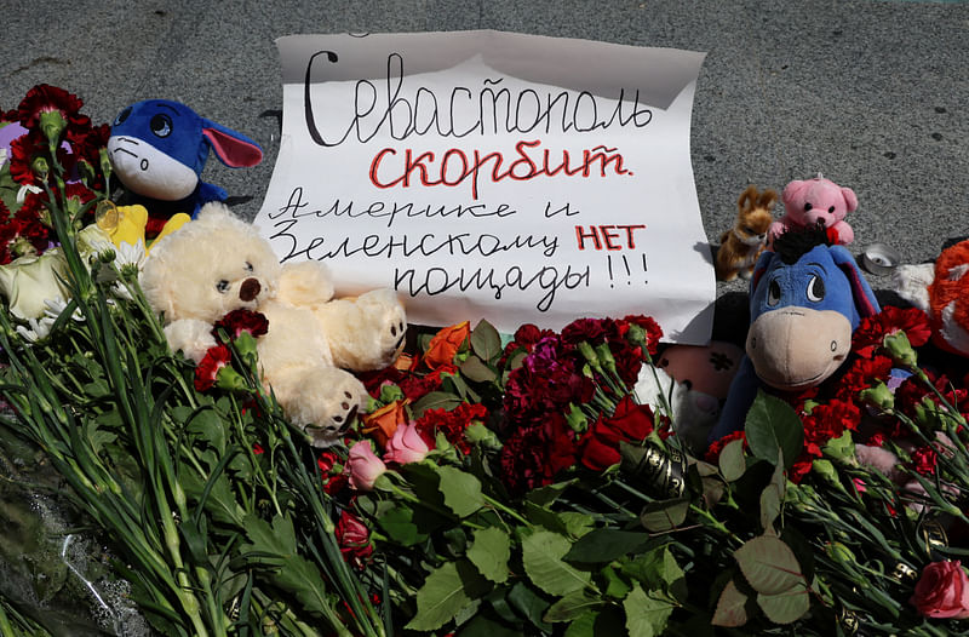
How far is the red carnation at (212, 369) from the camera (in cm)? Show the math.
Endpoints: (226, 345), (195, 389)
True span ≈ 5.3 cm
Apparent span = sqrt((226 - 195)^2 + (389 - 345)^2) = 54 px
Focal length ≈ 710 px
Distance = focal length * true span / apparent span = 710 * 5.3 / 54 = 69.7 cm
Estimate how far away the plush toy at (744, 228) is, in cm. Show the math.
Endpoints: (766, 188), (726, 282)
True span ≈ 13.4 cm
Apparent span = sqrt((766 - 726)^2 + (282 - 188)^2) = 102 px
Distance = focal length * true span / apparent span = 710 * 13.4 / 102 = 93.3 cm
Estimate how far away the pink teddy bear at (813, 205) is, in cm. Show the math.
Endpoints: (769, 234), (854, 234)
True span ≈ 10.1 cm
Apparent span = 854 - 769 = 85 px
Distance = focal length * true span / apparent span = 710 * 10.1 / 85 = 84.4 cm
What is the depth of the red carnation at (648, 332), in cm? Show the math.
Endpoints: (625, 316), (659, 352)
True span ≈ 5.5 cm
Apparent span = sqrt((659 - 625)^2 + (352 - 316)^2) = 50 px
Distance = focal length * true span / apparent span = 710 * 5.5 / 50 = 78.1 cm
